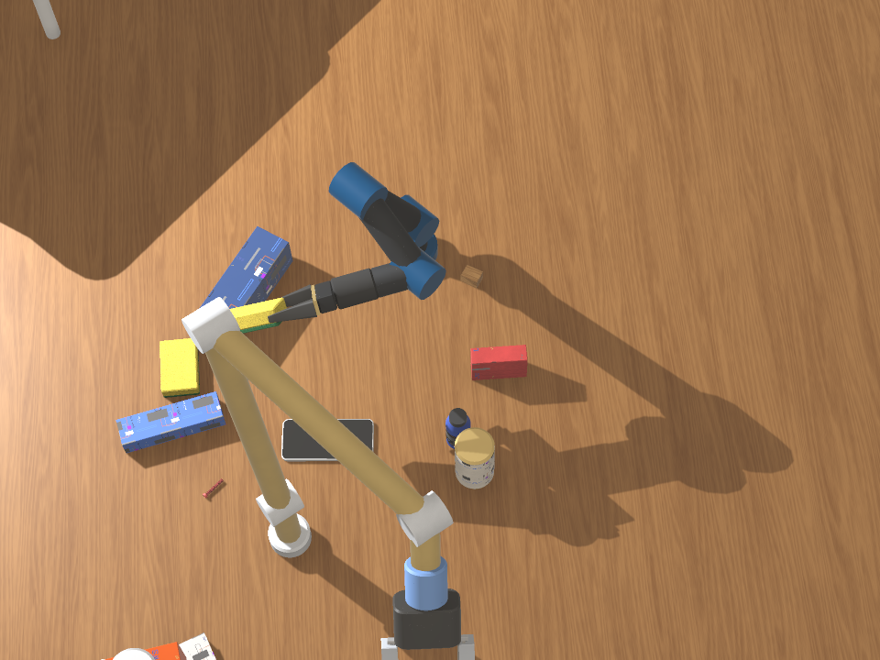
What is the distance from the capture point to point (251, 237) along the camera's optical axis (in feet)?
10.11

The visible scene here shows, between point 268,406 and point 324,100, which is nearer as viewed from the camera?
point 268,406

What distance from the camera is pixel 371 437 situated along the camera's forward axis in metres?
2.99

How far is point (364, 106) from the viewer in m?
3.28

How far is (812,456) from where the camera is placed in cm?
296.6

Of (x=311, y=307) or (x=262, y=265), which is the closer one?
(x=311, y=307)

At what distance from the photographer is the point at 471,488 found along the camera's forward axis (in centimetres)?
294.6

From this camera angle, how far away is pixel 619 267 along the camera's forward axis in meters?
3.13

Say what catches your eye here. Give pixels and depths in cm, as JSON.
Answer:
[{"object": "box", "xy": [253, 270], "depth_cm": 305.5}, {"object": "can", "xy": [474, 457], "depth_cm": 284.6}]

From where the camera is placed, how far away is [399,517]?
234.7 centimetres

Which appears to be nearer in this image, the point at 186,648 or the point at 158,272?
the point at 186,648

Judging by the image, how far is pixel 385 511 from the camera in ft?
9.64

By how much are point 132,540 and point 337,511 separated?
1.137 feet

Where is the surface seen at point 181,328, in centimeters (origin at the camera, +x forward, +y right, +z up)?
(309.1, -45.8, 0.2)

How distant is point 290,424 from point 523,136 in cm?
71.0

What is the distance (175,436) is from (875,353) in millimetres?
1221

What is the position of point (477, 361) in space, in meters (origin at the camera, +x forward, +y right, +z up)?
(2.975, 0.063, -0.054)

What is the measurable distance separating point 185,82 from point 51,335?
56.7cm
